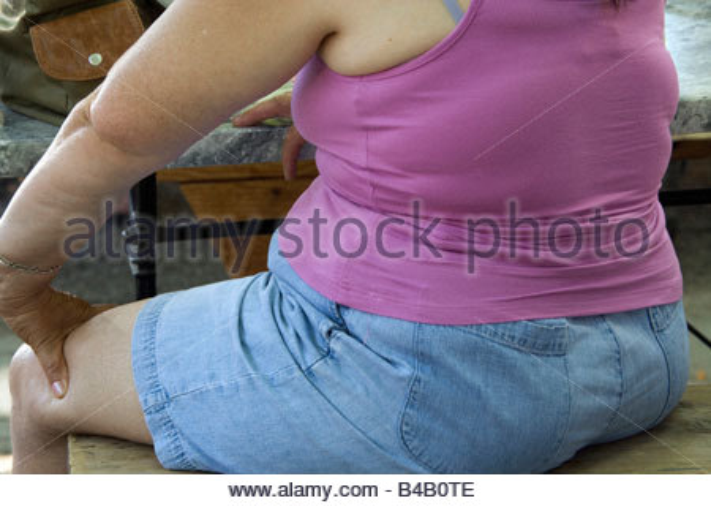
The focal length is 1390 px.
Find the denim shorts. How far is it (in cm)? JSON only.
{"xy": [389, 385], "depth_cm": 129.9}
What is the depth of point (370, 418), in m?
1.30
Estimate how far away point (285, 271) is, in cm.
139.6
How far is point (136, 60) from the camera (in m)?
1.28
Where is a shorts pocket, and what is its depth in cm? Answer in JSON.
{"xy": [489, 397], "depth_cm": 130.0}
